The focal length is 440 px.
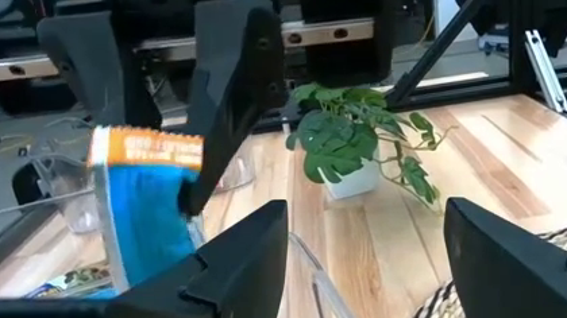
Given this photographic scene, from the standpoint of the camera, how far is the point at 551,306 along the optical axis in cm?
6.0

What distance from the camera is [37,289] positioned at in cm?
45.1

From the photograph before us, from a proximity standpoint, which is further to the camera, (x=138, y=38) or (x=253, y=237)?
(x=138, y=38)

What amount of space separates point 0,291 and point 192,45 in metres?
0.40

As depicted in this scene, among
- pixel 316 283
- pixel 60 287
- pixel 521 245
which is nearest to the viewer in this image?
pixel 521 245

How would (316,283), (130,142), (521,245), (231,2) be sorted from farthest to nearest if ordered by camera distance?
(316,283), (231,2), (130,142), (521,245)

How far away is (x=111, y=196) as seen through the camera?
11.9cm

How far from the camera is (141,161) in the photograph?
12.4cm

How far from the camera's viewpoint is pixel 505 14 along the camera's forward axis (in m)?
0.70

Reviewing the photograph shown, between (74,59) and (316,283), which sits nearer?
(74,59)

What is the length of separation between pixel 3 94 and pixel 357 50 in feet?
0.54

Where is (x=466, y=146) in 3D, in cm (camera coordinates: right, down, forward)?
(25.3, -1.8, 58.1)

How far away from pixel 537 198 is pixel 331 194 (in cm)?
22.6

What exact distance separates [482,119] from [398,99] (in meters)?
0.15

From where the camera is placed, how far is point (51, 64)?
204 mm

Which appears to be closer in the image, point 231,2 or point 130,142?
point 130,142

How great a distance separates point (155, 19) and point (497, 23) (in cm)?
70.3

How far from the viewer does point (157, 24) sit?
0.631 ft

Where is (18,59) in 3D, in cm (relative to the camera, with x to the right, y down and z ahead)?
(-11.5, -4.4, 20.1)

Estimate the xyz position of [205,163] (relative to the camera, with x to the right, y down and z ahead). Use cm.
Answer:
(-2.5, 0.1, 14.5)

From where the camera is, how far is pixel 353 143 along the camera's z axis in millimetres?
435

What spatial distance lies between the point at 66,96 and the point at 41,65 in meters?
0.02

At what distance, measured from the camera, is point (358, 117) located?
1.452ft
